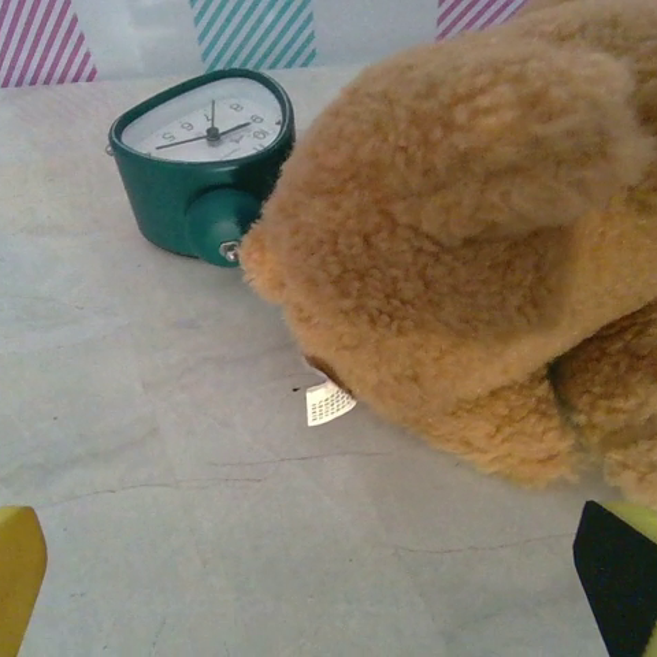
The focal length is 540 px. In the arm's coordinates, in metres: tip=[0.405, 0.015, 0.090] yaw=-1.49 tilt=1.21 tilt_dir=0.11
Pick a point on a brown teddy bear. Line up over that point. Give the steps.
Brown teddy bear: at (497, 238)
Spot straight below the gripper: (332, 645)
Error right in the picture: about 0.043 m
Error up in the picture: about 0.057 m
Picture right, in the arm's axes = (cos(yaw), sin(yaw)) = (cos(-1.49), sin(-1.49)) = (0.081, -0.997)
Picture up, in the arm's axes = (-sin(yaw), cos(yaw)) = (0.997, 0.081)
Move = error right * picture right + error up * picture up = 0.043 * (0.081, -0.997) + 0.057 * (0.997, 0.081) = (0.060, -0.038) m
New position = tip + move = (0.405, 0.015) + (0.060, -0.038) = (0.465, -0.023) m
Length of the move = sqrt(0.060^2 + (-0.038)^2) = 0.071 m
Lined up already (within 0.02 m)? 0.071 >= 0.02, so no
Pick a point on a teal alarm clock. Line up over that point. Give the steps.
Teal alarm clock: at (200, 151)
Spot straight below the gripper: (332, 645)
Error right in the picture: about -0.048 m
Error up in the picture: about 0.179 m
Picture right, in the arm's axes = (cos(yaw), sin(yaw)) = (cos(-1.49), sin(-1.49)) = (0.081, -0.997)
Picture up, in the arm's axes = (-sin(yaw), cos(yaw)) = (0.997, 0.081)
Move = error right * picture right + error up * picture up = -0.048 * (0.081, -0.997) + 0.179 * (0.997, 0.081) = (0.175, 0.062) m
New position = tip + move = (0.405, 0.015) + (0.175, 0.062) = (0.580, 0.077) m
Length of the move = sqrt(0.175^2 + 0.062^2) = 0.186 m
Lined up already (within 0.02 m)? 0.186 >= 0.02, so no
